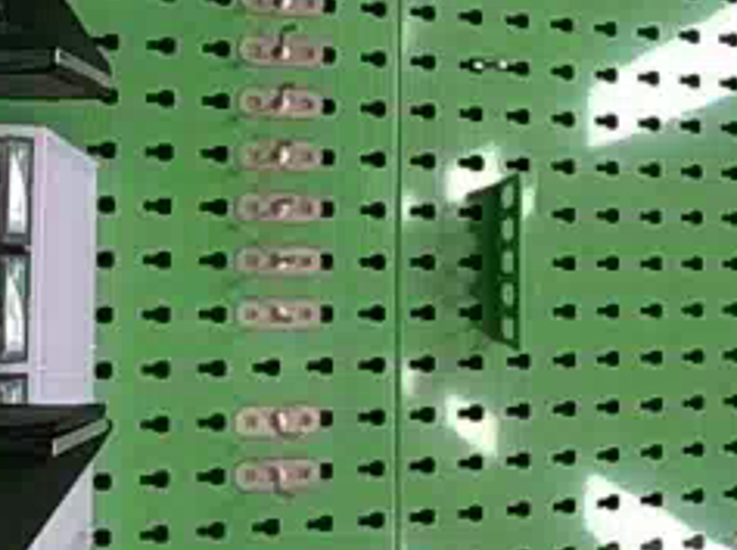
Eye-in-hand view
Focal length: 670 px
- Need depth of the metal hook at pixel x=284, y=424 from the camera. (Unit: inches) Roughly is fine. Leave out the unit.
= 26
